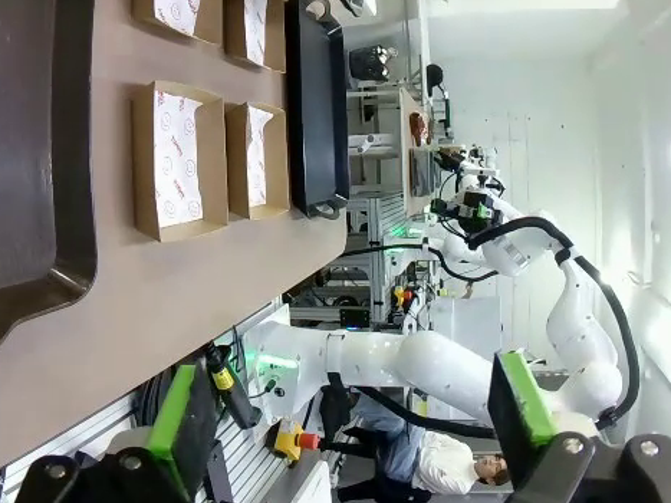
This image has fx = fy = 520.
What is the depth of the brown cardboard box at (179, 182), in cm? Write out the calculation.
Real size ≈ 15.9 cm
Edge pixels: (176, 83), (182, 239)
Size in pixels = √((182 − 176)² + (239 − 83)²) = 156 px
Depth = focal length × real size / size in pixels = 520 × 15.9 / 156 = 53.0 cm
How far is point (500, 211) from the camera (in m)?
1.053
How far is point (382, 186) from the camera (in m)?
2.932
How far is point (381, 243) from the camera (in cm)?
253.4
